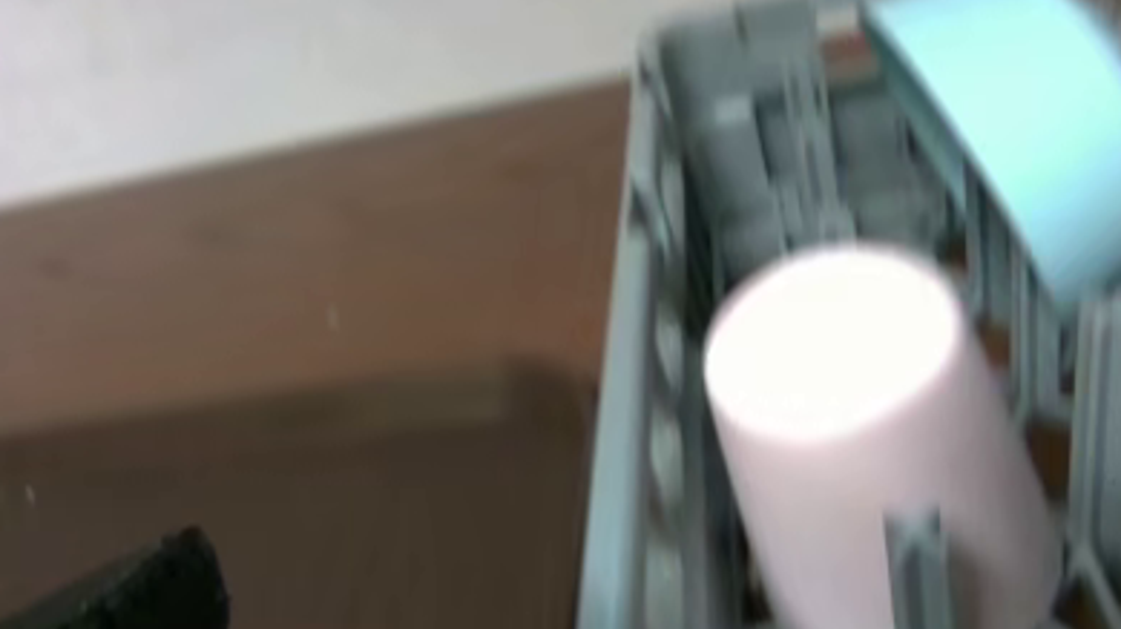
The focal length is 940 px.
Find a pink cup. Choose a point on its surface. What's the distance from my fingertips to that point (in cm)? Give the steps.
Where the fingertips would meet: at (653, 605), depth ≈ 9.5 cm
Pink cup: at (866, 429), depth ≈ 18.0 cm
Forward = object depth - fingertip depth = 18.0 - 9.5 = 8.5 cm
Right of the fingertips ≈ 4.1 cm
Down from the fingertips ≈ -0.3 cm
Straight-line distance = √(forward² + right² + down²) = √(8.5² + 4.1² + (-0.3)²) = 9.4 cm
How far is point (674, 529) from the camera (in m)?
0.196
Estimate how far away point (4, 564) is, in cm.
35.4
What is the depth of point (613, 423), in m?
0.196
